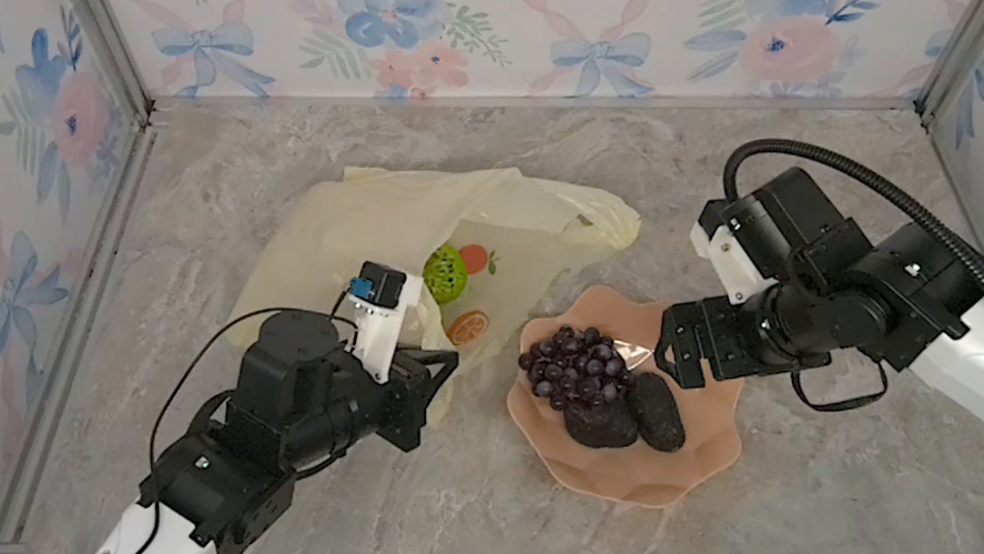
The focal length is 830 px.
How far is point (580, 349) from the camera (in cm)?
91.9
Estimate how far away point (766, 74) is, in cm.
125.5
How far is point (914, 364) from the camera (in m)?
0.504
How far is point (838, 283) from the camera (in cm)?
52.2
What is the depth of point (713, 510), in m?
0.866
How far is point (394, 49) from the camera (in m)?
1.211
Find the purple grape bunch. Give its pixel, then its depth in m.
(584, 366), 0.897 m
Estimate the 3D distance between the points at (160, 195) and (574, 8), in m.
0.632
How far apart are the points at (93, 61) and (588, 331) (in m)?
0.787
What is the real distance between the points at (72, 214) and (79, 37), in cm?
24.3
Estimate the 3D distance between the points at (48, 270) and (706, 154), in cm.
89.2
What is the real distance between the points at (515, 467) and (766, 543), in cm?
26.7
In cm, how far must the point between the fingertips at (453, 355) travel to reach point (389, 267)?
12.8
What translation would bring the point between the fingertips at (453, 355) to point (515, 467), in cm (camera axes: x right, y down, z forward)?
6.2, 14.6, 12.7
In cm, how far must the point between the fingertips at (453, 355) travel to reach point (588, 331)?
22.0
